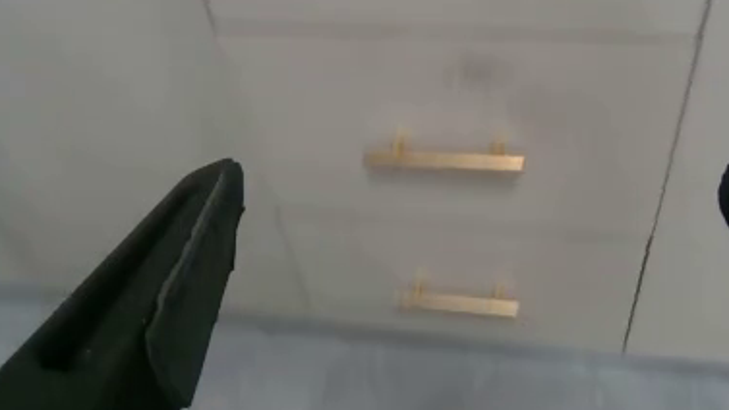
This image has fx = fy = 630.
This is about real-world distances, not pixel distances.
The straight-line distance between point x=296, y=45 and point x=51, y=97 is 296 mm.
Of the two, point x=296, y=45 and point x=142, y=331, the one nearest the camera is point x=142, y=331.
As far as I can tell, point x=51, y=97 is 695 mm from the camera.
